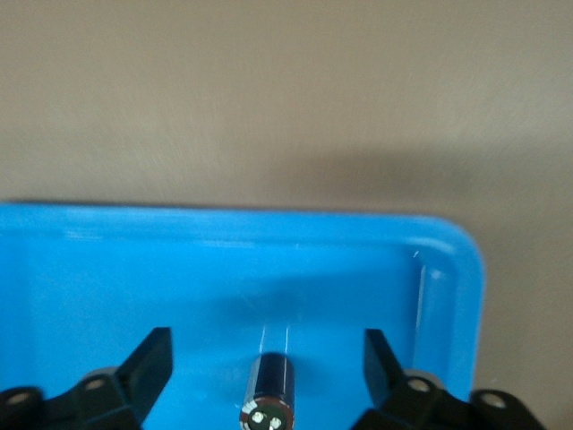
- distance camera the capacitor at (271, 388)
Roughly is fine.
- Approx. 19 cm
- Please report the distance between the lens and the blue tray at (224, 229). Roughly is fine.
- Approx. 19 cm
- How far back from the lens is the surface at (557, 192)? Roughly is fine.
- Approx. 21 cm
